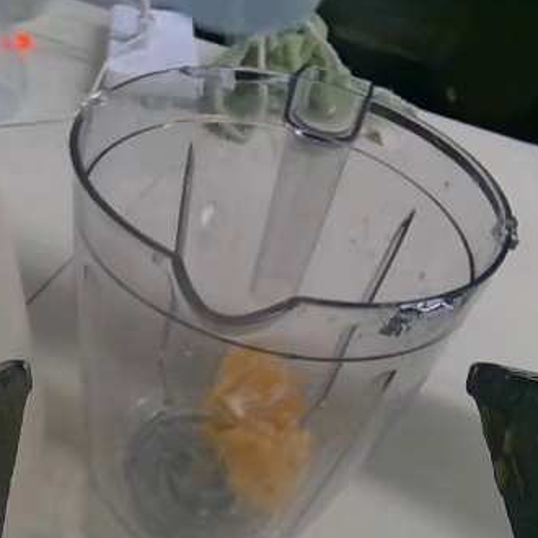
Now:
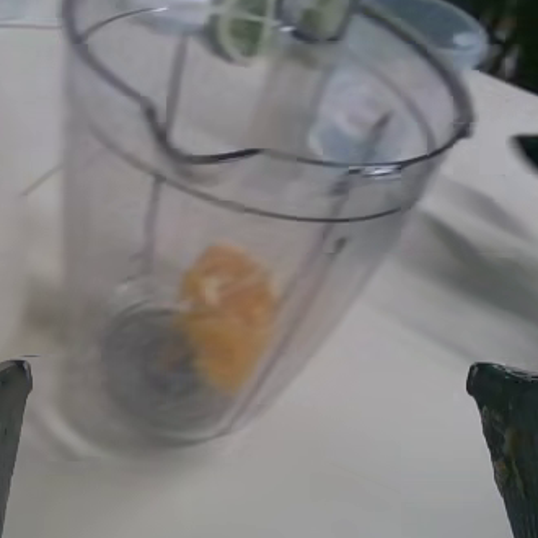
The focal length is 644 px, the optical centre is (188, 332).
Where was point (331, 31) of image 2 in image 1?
[345, 131]
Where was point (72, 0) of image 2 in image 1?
[77, 133]
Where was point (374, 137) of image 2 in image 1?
[400, 237]
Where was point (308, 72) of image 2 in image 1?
[323, 172]
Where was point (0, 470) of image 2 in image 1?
on the gripper
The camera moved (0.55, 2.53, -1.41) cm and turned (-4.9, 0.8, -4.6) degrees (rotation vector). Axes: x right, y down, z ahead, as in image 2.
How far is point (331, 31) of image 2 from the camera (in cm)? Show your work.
Match in image 1: (345, 131)
Lens distortion: small
With the camera's turn undone = (345, 131) rotated by (4.9, -0.8, 4.6) degrees = (358, 83)
Shift in y = 83 - 31 = 52 px
Pixels from centre = 83 - 332 = -249 px
Depth = (focal length · move down - pixels from centre · move ahead) / shift = (644 · 2.53 - (-249) · (-1.41)) / 52 = (1629.32 - 351.09) / 52 = 1278.23 / 52 = 24.6 cm
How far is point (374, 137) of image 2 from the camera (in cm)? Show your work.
Match in image 1: (400, 237)
Lens distortion: small
With the camera's turn undone = (400, 237) rotated by (4.9, -0.8, 4.6) degrees = (402, 198)
Shift in y = 198 - 137 = 61 px
Pixels from centre = 198 - 332 = -134 px
Depth = (focal length · move down - pixels from centre · move ahead) / shift = (644 · 2.53 - (-134) · (-1.41)) / 61 = (1629.32 - 188.94) / 61 = 1440.38 / 61 = 23.6 cm
